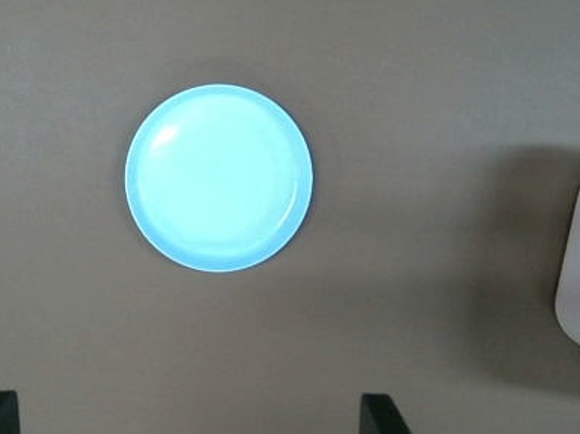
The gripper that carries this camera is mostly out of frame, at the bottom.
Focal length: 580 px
Tell me whether the jaws would still fall short of the light blue plate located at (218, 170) once pushed 700 mm along their axis. Write 1 for yes and 0 for no.
0
In the wrist view, how should the gripper be shifted to sit in line with the light blue plate?
Right: 2 mm / up: 62 mm
